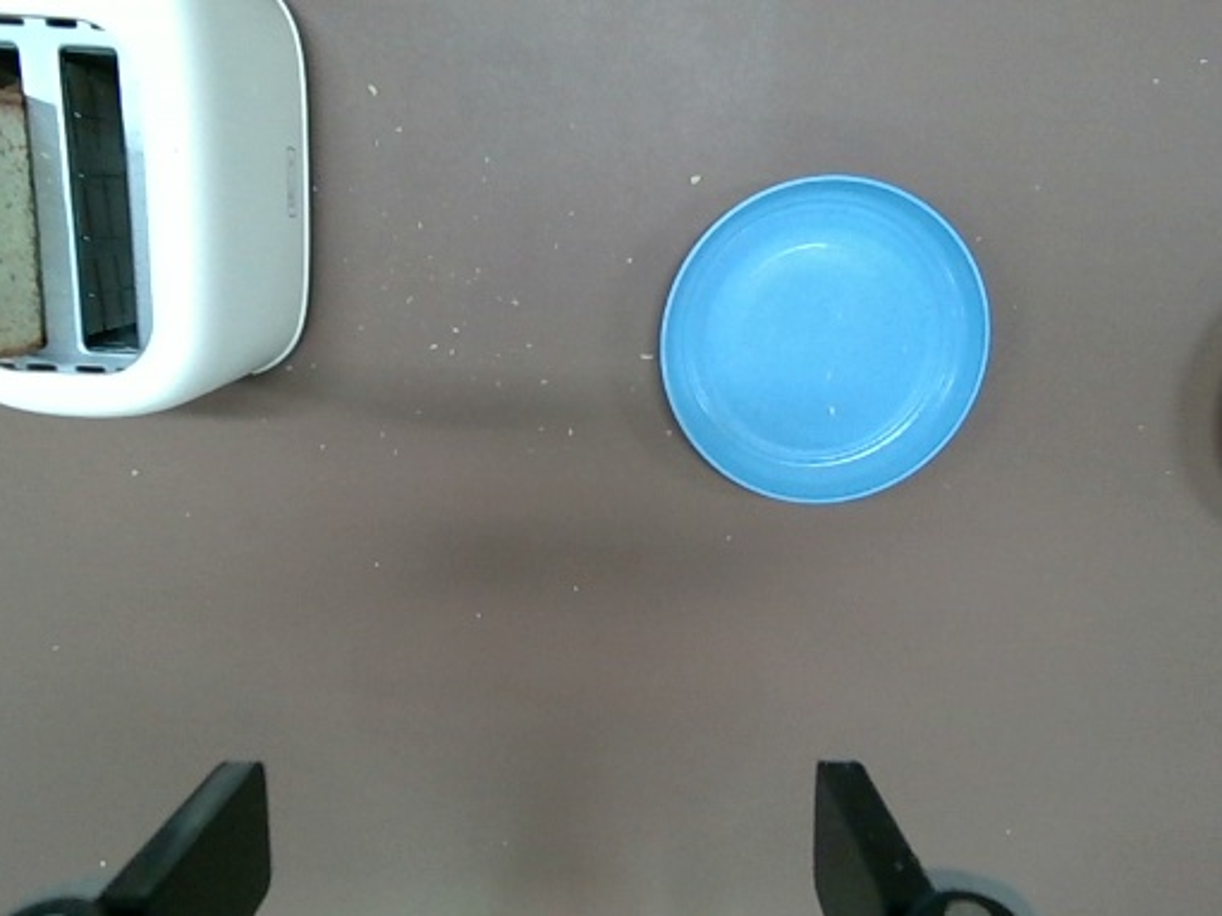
Ignore everything else; how wide is the blue plate at (x=826, y=314)? Measure in cm. Roughly is fine. Answer in a sentence.
It's about 20cm across.
